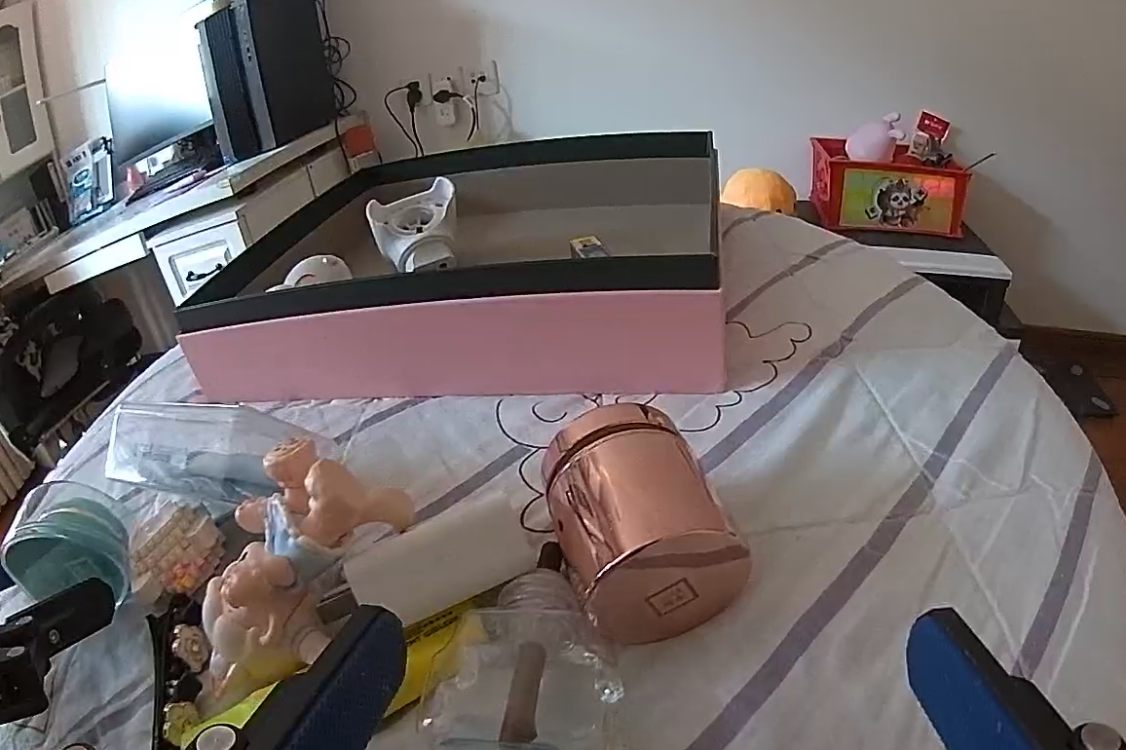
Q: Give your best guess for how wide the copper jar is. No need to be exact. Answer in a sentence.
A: The span of the copper jar from edge to edge is 4 centimeters.
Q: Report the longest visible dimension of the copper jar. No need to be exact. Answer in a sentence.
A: Measured along its longest side, the copper jar is about 7 centimeters.
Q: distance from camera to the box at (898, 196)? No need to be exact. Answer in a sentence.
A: Along the camera's viewing axis, the box at (898, 196) is 113 centimeters out.
